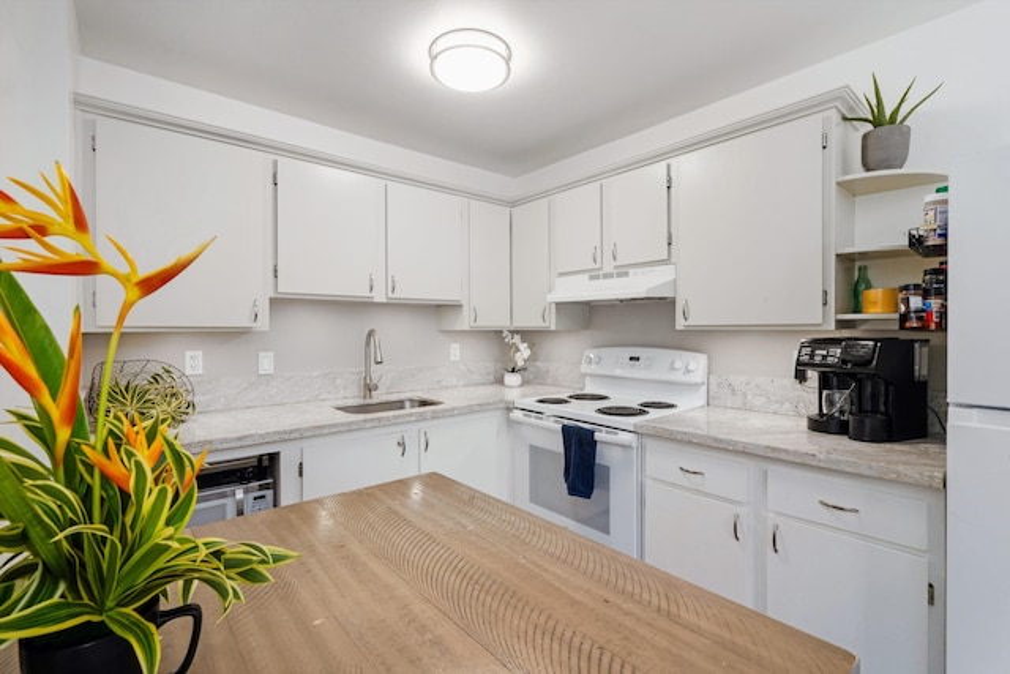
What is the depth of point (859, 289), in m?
2.02
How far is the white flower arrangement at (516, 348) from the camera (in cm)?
345.0
